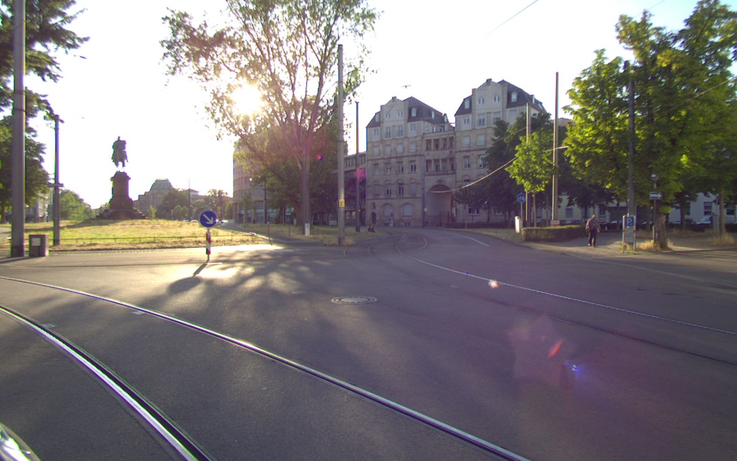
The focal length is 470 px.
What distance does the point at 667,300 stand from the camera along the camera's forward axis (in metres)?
7.85

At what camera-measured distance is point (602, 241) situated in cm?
2773

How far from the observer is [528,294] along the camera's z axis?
8937 millimetres

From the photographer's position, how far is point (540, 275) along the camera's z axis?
11779 millimetres

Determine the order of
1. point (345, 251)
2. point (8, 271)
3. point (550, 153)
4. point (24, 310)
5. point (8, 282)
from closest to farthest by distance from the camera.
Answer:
point (24, 310)
point (8, 282)
point (8, 271)
point (345, 251)
point (550, 153)

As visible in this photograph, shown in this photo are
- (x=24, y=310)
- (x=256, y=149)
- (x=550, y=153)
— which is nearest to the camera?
(x=24, y=310)

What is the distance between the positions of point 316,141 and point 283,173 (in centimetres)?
469

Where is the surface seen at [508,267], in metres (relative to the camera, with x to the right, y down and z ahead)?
(4.02, 1.03, 13.39)

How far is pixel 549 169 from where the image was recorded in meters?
31.0

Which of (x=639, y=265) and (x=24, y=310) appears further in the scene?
(x=639, y=265)

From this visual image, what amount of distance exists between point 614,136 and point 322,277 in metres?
18.1

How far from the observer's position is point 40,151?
7359cm

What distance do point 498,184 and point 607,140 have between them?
3050 centimetres

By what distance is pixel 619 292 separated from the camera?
8778 millimetres

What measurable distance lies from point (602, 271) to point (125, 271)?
42.4ft

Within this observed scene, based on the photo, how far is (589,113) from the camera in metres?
26.0

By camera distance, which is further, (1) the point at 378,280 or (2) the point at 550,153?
(2) the point at 550,153

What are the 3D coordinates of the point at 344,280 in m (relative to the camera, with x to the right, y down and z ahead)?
(-0.54, 1.09, 10.84)

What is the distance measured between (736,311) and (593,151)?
71.2 ft

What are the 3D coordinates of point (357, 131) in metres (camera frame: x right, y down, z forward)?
(-0.93, -8.60, 42.17)

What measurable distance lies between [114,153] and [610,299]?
66.0 metres

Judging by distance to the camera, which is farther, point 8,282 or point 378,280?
point 8,282

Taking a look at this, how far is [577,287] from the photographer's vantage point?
9.56 meters
